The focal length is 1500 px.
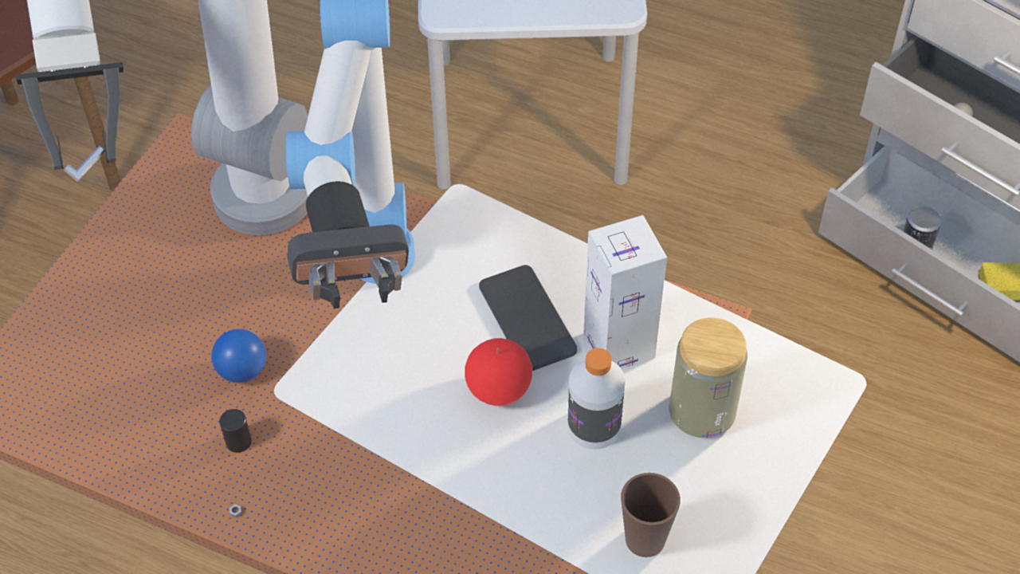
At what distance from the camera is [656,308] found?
1.80 m

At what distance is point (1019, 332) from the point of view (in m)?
2.86

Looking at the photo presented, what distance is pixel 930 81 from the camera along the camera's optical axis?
2.96 meters

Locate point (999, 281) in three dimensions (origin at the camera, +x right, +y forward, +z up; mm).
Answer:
(971, 2982, 10)

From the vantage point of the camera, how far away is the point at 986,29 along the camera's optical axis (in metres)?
2.70

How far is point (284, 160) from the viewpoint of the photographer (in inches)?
76.25

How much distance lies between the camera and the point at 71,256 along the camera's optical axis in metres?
1.99

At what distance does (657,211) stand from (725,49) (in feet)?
1.73

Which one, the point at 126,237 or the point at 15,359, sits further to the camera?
the point at 126,237

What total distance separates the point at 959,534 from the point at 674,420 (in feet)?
3.66

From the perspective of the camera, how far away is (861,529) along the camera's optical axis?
2712 mm

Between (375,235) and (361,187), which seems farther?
(361,187)

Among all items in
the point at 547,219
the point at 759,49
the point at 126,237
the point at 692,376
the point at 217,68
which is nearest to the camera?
the point at 692,376

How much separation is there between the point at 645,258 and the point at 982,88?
1470 mm

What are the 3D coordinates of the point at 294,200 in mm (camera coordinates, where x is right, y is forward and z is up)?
(-287, 2004, 115)

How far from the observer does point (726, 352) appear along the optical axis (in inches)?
67.35

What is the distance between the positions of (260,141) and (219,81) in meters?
0.09
